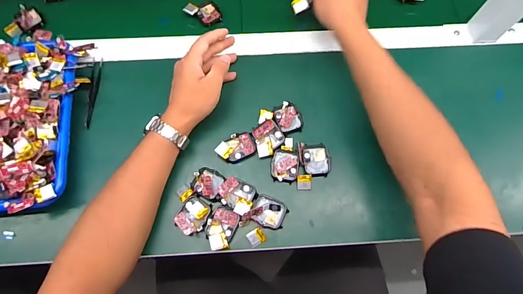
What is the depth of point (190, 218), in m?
0.427
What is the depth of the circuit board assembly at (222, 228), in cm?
42.6
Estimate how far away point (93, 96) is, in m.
0.488
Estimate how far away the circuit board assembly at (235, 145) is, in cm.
46.2
